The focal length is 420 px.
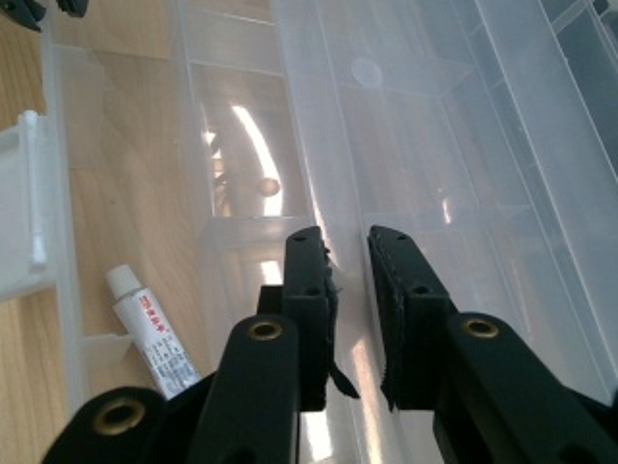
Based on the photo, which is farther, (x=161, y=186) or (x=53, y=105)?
(x=161, y=186)

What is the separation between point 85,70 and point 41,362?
0.478ft

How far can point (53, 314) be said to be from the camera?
0.22m

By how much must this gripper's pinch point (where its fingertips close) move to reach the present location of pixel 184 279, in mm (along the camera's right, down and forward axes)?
(-86, 23, 148)

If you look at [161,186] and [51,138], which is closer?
[51,138]

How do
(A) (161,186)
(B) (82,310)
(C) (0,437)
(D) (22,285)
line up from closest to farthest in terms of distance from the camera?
(D) (22,285)
(C) (0,437)
(B) (82,310)
(A) (161,186)

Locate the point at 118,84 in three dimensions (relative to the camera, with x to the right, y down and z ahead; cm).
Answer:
(-13.2, -10.3, 29.0)

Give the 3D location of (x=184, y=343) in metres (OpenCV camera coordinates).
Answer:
(-0.073, 0.065, 0.247)

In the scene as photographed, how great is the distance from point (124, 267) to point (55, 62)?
0.354 feet

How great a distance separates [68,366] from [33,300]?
12.5 cm

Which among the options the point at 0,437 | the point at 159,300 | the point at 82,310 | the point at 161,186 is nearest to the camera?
the point at 0,437

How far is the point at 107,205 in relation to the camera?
0.26 meters

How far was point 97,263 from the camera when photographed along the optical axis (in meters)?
0.24

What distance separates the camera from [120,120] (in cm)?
28.1

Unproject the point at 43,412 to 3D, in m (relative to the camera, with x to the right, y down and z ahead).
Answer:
(-0.131, 0.089, 0.206)

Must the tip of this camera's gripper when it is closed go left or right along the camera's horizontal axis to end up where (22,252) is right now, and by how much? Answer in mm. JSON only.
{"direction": "left", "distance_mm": 115}

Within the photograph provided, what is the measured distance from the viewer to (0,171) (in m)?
0.17

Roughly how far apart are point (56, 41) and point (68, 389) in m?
0.14

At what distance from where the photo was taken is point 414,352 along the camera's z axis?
0.246 feet

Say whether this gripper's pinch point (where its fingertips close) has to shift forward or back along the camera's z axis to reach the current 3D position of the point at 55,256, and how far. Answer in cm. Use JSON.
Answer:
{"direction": "forward", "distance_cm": 3.2}

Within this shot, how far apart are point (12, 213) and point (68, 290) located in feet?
0.16

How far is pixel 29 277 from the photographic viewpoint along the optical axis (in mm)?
149

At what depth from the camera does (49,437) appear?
203 millimetres

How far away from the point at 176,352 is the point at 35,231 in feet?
0.34

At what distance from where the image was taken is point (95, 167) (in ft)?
0.86

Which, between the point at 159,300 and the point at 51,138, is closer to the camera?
the point at 51,138

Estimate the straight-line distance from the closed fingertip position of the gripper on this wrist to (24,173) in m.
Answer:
0.12
